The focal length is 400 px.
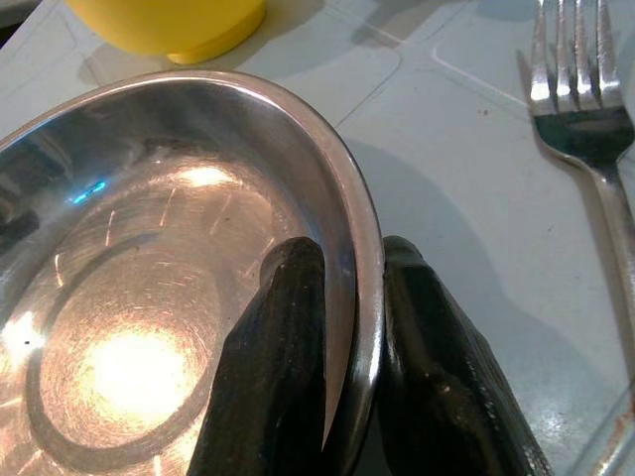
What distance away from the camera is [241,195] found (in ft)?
0.443

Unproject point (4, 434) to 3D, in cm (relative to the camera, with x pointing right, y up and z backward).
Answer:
(-9.5, -6.0, -12.1)

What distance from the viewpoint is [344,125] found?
12.5 centimetres

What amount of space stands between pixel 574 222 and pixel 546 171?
0.056 ft

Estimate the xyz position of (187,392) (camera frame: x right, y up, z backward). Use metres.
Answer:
(-0.036, -0.043, -0.108)

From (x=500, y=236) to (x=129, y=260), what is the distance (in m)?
0.118

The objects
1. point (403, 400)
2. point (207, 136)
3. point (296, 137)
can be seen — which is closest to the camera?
point (403, 400)

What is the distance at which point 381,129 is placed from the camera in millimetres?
125

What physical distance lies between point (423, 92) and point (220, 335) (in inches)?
3.94

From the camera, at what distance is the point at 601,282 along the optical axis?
9.9cm

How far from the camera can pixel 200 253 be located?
5.06 inches

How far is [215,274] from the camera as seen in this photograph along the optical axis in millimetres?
122

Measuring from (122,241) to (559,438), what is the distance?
5.52 inches

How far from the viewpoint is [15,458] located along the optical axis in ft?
0.387

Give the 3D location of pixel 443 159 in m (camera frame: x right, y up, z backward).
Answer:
(0.036, 0.022, -0.117)

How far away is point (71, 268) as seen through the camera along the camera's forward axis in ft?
0.466

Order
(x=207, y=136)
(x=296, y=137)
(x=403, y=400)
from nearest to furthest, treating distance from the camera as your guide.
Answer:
1. (x=403, y=400)
2. (x=296, y=137)
3. (x=207, y=136)

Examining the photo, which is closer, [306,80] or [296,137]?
[296,137]

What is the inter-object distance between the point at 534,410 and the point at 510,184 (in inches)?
2.20

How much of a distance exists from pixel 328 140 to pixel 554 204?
6.0 cm

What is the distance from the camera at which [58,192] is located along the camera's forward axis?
0.479 ft

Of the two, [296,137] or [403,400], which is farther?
[296,137]

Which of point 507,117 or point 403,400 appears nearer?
point 403,400
